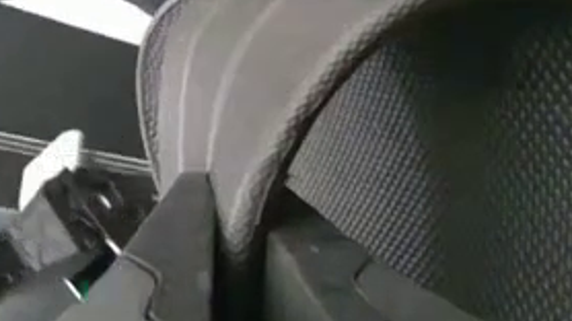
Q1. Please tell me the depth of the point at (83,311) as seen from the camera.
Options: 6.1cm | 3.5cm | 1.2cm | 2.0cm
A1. 6.1cm

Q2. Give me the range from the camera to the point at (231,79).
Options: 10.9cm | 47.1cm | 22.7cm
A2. 10.9cm

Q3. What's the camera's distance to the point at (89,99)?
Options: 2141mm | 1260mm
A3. 2141mm

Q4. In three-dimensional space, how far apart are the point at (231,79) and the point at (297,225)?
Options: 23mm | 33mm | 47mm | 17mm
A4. 33mm

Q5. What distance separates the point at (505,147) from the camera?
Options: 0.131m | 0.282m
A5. 0.131m

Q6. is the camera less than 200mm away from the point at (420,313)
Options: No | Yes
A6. Yes

